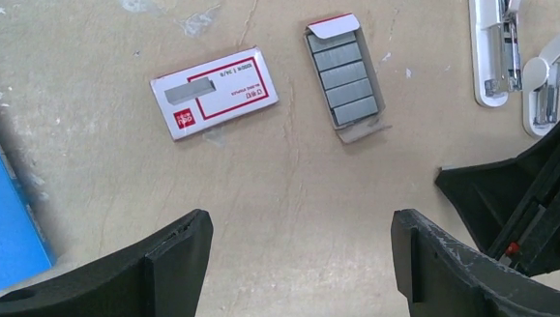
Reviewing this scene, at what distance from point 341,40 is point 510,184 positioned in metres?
0.146

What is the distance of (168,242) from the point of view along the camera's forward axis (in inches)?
4.42

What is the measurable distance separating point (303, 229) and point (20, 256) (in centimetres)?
15.9

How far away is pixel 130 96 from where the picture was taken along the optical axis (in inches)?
10.16

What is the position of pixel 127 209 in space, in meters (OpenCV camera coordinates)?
(-0.090, 0.030, 0.259)

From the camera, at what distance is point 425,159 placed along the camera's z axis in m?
0.312

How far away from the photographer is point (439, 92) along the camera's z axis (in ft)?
1.033

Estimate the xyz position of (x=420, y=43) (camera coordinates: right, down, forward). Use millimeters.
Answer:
(109, -89, 309)

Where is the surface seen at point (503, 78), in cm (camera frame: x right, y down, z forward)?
(17.1, -6.1, 29.8)

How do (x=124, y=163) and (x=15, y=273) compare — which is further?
(x=124, y=163)

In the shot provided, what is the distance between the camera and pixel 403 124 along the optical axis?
30.7 centimetres

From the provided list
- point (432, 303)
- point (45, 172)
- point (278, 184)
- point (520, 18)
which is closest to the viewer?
point (432, 303)

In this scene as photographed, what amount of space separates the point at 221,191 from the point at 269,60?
0.302 ft

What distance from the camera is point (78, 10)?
0.250m

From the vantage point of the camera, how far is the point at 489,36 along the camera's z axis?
0.308 metres

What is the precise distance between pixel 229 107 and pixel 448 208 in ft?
0.620

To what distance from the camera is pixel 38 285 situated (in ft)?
0.285

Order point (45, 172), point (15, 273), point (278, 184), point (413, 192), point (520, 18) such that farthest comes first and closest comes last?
point (520, 18), point (413, 192), point (278, 184), point (45, 172), point (15, 273)

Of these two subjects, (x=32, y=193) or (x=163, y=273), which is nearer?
(x=163, y=273)

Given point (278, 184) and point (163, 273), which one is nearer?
point (163, 273)

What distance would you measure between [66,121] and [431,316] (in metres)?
0.225

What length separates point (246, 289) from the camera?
0.279 m

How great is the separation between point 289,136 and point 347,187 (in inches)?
2.22
